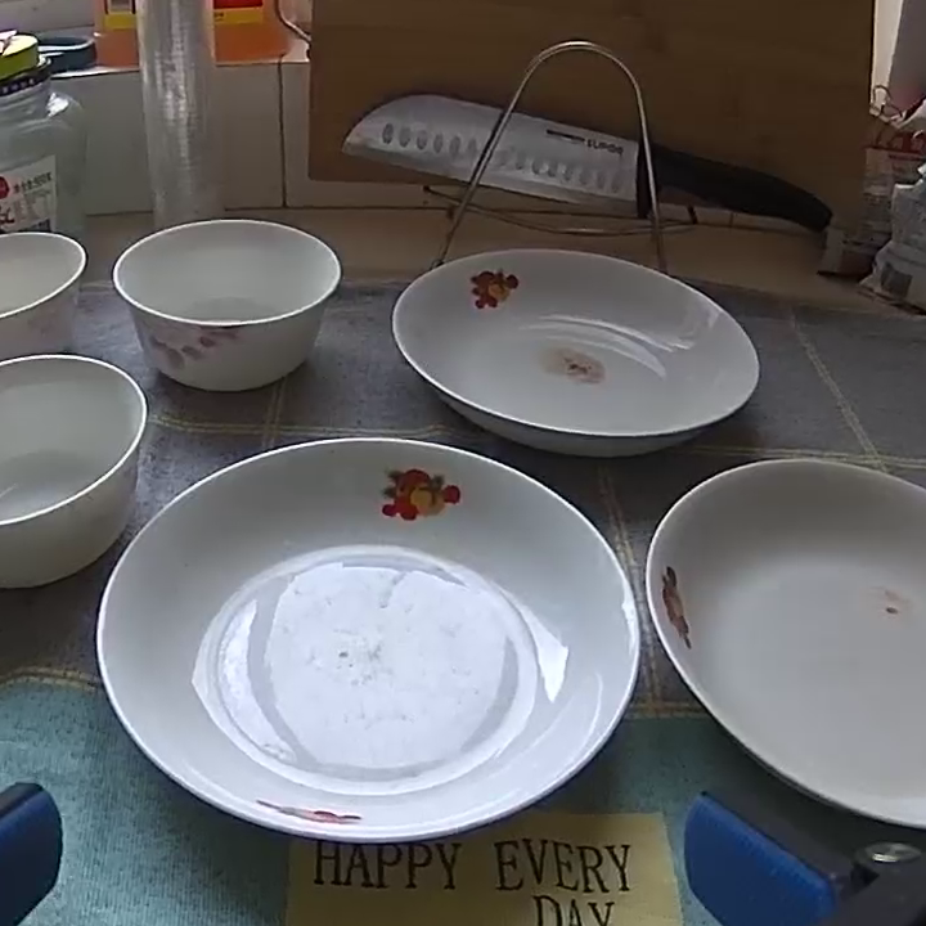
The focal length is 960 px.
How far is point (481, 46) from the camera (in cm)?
49.9
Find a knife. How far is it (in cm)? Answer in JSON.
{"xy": [432, 135], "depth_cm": 51.8}
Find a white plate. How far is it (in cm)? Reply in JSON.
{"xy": [360, 639], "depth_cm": 34.3}
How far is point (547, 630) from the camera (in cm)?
34.0
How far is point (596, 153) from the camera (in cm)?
51.5
